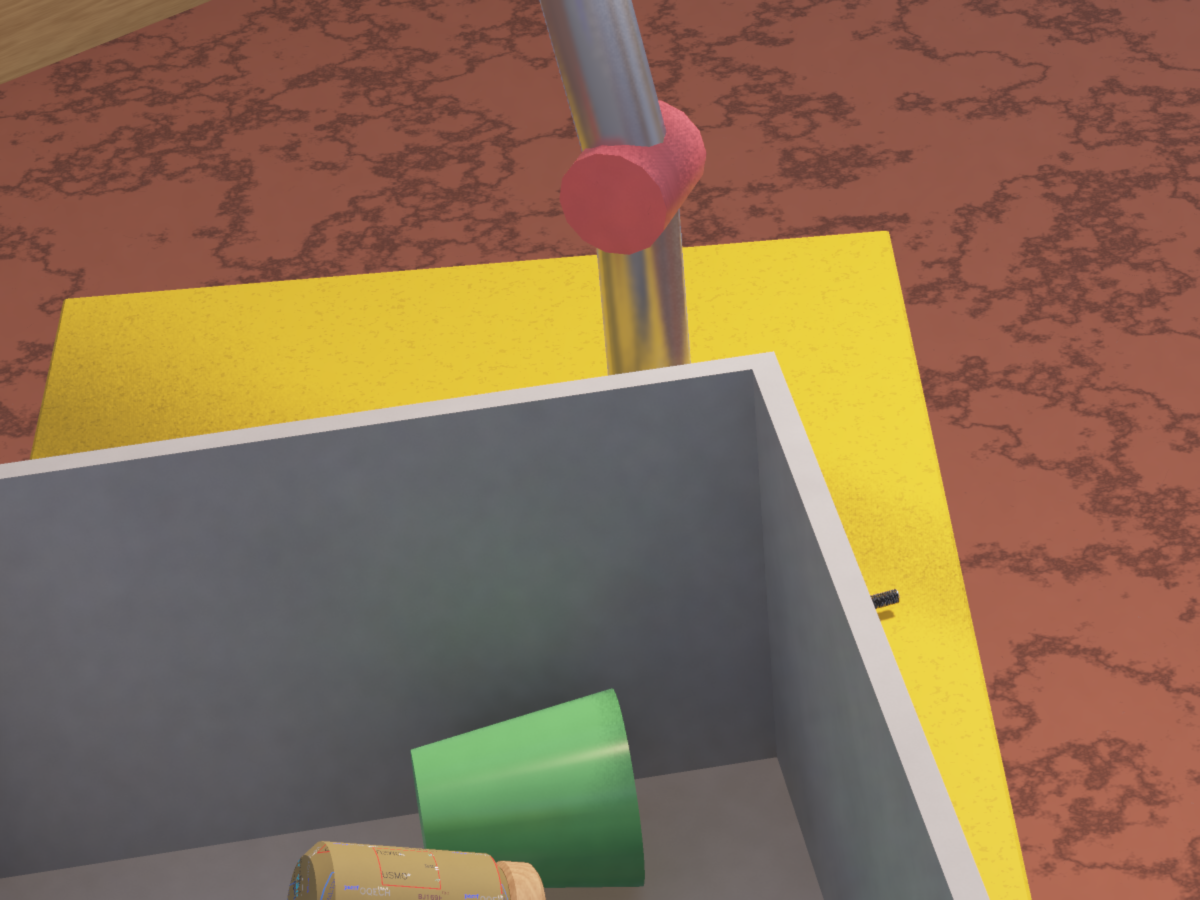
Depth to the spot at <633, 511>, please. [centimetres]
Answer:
154 centimeters.
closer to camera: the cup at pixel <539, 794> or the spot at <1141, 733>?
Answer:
The cup at pixel <539, 794>.
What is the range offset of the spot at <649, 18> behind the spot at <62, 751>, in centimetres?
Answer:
250 centimeters.
